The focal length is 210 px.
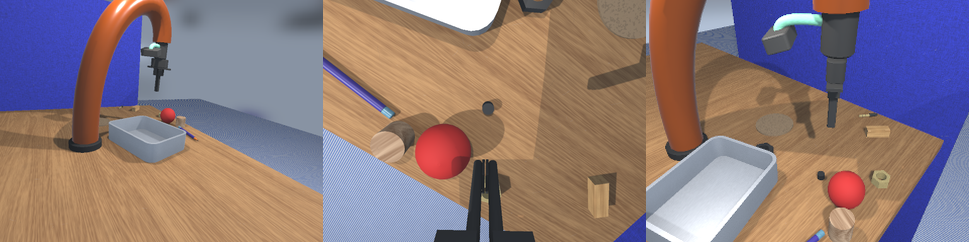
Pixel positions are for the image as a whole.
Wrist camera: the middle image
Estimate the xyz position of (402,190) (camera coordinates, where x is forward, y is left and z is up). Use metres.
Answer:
(1.382, 0.539, -0.457)

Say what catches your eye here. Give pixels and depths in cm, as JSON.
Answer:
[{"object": "cap", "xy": [487, 108], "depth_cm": 26.5}, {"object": "ball", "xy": [443, 151], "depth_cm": 22.5}, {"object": "block", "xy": [598, 196], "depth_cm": 29.6}, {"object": "pen", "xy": [357, 88], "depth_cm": 25.7}, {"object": "cylinder", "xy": [392, 141], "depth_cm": 24.5}]

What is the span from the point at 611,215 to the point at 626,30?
271mm

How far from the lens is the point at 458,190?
314mm

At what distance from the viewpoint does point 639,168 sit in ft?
1.01

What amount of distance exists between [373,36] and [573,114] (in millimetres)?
267

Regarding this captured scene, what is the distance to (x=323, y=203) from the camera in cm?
139.9

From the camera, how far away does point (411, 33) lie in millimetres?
249

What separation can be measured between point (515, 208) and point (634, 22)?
291 millimetres

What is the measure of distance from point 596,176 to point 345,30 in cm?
38.0

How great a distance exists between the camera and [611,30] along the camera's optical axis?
0.819 ft

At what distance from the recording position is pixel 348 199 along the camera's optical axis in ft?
4.57

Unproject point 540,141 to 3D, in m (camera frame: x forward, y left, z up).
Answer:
(0.293, -0.078, -0.029)

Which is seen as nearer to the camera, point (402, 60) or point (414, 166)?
point (402, 60)

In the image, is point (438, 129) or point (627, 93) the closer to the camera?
point (438, 129)

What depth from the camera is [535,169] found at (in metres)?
0.31

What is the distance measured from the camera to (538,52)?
258 mm

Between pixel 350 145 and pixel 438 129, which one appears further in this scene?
pixel 350 145
